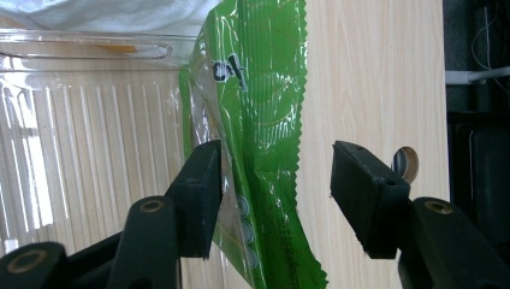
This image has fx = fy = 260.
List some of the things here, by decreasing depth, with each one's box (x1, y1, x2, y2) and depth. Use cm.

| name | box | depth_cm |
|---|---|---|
| clear plastic container | [0, 30, 195, 256] | 19.1 |
| green plastic snack package | [180, 0, 327, 289] | 8.7 |

